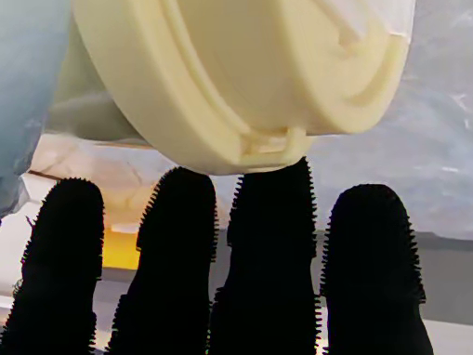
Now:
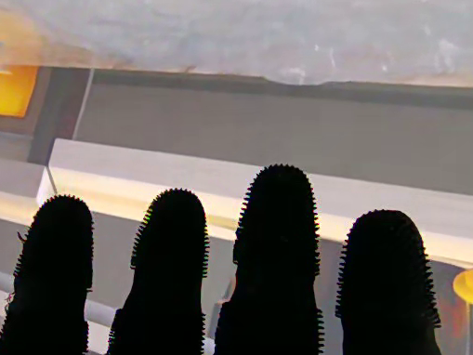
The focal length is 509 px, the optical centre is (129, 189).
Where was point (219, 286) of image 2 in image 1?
out of view
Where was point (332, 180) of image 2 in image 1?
out of view
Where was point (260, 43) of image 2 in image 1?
[431, 207]
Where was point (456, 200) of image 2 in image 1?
out of view
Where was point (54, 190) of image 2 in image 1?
hidden
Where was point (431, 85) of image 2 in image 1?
out of view
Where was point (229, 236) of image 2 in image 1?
out of view
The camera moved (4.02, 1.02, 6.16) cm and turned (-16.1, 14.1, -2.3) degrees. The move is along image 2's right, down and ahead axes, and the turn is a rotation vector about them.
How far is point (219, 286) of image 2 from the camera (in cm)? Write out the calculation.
Same point in image 1: out of view, so can't triangulate
Depth by eye ≈ 44.2 cm
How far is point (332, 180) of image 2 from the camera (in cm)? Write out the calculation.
Same point in image 1: out of view, so can't triangulate
Depth by eye ≈ 42.2 cm
